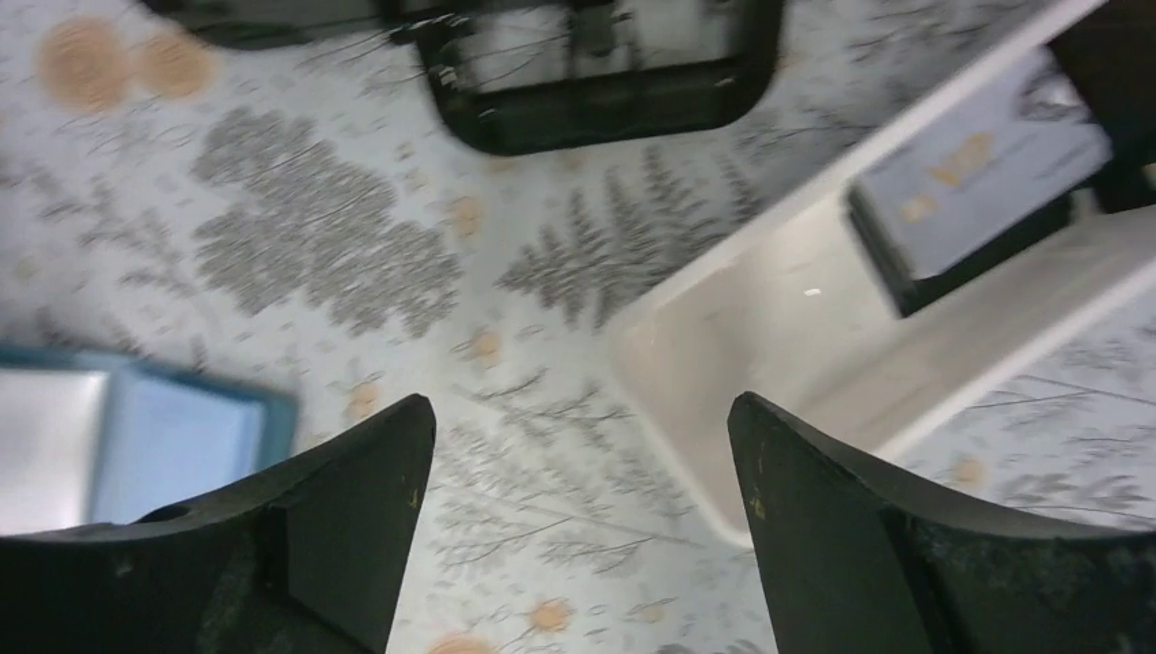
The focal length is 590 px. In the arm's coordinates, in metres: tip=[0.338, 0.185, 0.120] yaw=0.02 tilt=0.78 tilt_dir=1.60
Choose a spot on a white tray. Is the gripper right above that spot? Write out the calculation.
White tray: pixel (772, 323)
Spot straight below the gripper: (587, 350)
Error right in the picture ≈ 0.081 m
Error up in the picture ≈ 0.011 m
Picture right, in the arm's axes = (cos(yaw), sin(yaw)) = (cos(0.02), sin(0.02)) = (1.000, 0.020)
Picture up, in the arm's axes = (-sin(yaw), cos(yaw)) = (-0.020, 1.000)
Move = error right × picture right + error up × picture up = 0.081 × (1.000, 0.020) + 0.011 × (-0.020, 1.000) = (0.081, 0.013) m
Target = tip + move = (0.338, 0.185) + (0.081, 0.013) = (0.419, 0.198) m
Length of the move = √(0.081² + 0.013²) = 0.082 m
Lined up (within 0.02 m)? 0.082 ≥ 0.02, so no
